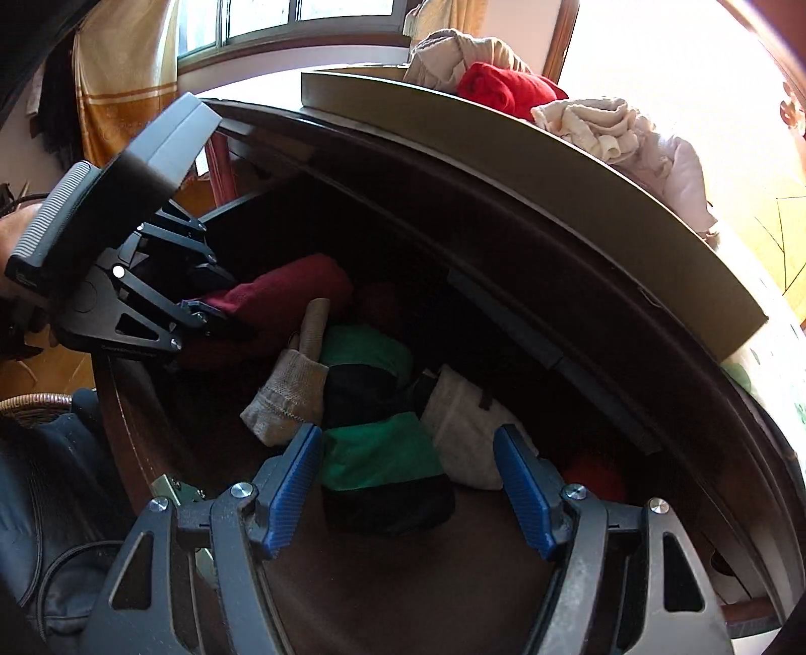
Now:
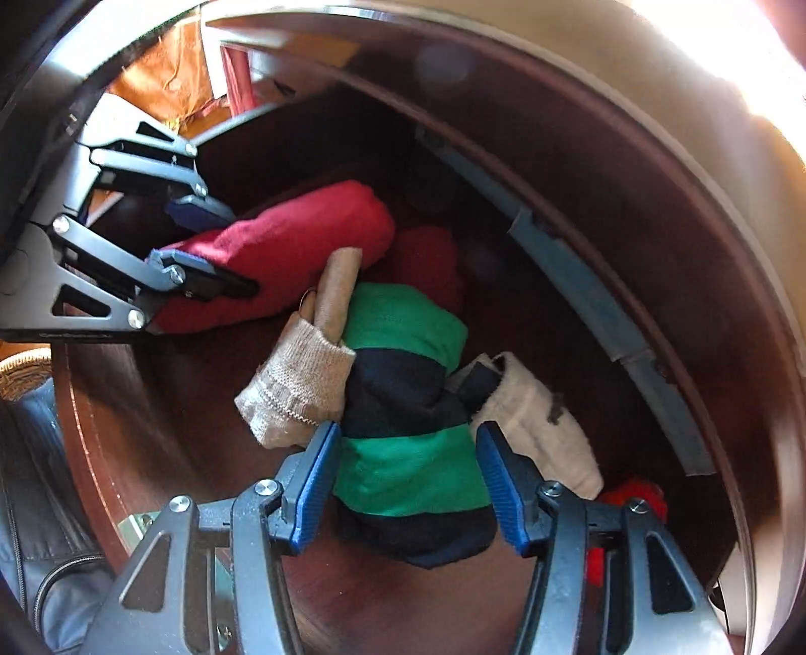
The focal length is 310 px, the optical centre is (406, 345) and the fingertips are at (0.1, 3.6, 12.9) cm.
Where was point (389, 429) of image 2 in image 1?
[357, 419]
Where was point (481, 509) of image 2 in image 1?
[436, 477]
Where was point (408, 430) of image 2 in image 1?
[370, 418]
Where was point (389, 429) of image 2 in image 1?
[356, 419]
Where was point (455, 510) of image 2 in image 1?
[413, 478]
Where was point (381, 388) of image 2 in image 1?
[349, 391]
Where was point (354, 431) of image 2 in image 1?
[331, 423]
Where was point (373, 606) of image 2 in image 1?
[363, 591]
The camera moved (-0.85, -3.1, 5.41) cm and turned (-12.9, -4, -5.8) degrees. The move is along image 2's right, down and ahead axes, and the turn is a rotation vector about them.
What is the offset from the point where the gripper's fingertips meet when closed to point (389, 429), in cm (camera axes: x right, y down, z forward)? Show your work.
In image 1: (357, 419)
Lens distortion: small
Corrected for the turn = (357, 419) rotated by (12.9, 4, 5.8) degrees = (377, 344)
Disparity in y = 344 - 429 = -85 px
Pixels from centre = 344 - 345 = -1 px
Depth = (focal length * move down - pixels from centre * move ahead) / disparity = (310 * (-3.1) - (-1) * 5.41) / (-85) = (-961 - (-5.41)) / (-85) = -955.59 / (-85) = 11.2 cm
Right of the camera = (x - centre x) * depth / focal length = (389 - 406) * 11.2 / 310 = -0.6 cm
Down from the camera = (y - centre y) * depth / focal length = (429 - 345) * 11.2 / 310 = 3.0 cm
From the fingertips = (right, down, depth) - fingertips = (-0.6, 3.0, 11.2) - (0.1, 3.6, 12.9) = (-0.7, -0.6, -1.7) cm
Would the fingertips close on that exact spot? yes
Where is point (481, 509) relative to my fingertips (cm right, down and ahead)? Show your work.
In image 1: (436, 477)
Lens distortion: significant, but it mostly cancels in the depth
Corrected for the turn = (436, 477) rotated by (12.9, 4, 5.8) degrees = (446, 405)
Disparity in y = 405 - 509 = -104 px
Pixels from centre = 405 - 345 = 60 px
Depth = (focal length * move down - pixels from centre * move ahead) / disparity = (310 * (-3.1) - 60 * 5.41) / (-104) = (-961 - 324.6) / (-104) = -1285.6 / (-104) = 12.4 cm
Right of the camera ≈ 3.4 cm
Down from the camera ≈ 7.5 cm
From the fingertips = (right, down, depth) - fingertips = (3.4, 7.5, 12.4) - (0.1, 3.6, 12.9) = (3.3, 3.9, -0.5) cm
Would the fingertips close on that exact spot? no
